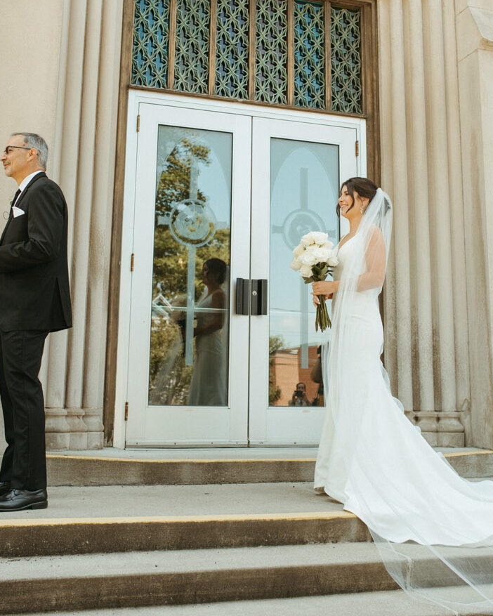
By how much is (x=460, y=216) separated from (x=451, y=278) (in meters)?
0.57

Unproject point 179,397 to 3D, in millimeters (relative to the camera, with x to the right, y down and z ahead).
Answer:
(-578, 769, 5697)

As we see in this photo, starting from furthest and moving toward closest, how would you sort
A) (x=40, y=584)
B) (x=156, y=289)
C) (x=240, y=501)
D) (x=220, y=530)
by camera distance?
(x=156, y=289) > (x=240, y=501) > (x=220, y=530) > (x=40, y=584)

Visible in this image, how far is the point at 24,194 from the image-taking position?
3747mm

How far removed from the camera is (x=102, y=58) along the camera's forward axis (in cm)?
556

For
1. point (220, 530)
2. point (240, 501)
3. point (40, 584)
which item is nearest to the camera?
point (40, 584)

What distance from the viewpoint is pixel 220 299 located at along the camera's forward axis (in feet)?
19.4

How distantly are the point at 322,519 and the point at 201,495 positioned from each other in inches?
36.3

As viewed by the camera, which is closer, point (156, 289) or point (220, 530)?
point (220, 530)

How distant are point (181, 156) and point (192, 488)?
3.02 m

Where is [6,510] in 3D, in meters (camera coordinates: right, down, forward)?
(-1.24, 1.05, 3.44)

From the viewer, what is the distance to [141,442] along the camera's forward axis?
18.0ft

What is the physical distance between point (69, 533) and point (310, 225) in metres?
3.93

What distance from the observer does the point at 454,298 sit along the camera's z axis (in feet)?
19.8

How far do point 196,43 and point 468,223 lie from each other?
9.79 ft

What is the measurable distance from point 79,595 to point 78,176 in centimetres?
348

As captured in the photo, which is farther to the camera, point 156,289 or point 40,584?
point 156,289

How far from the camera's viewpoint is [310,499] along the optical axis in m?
4.11

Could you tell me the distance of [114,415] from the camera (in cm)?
546

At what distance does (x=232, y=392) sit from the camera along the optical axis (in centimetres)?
577

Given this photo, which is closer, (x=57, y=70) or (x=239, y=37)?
(x=57, y=70)

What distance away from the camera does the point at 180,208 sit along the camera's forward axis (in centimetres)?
591

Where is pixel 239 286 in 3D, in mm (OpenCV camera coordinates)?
(-59, -195, 5897)
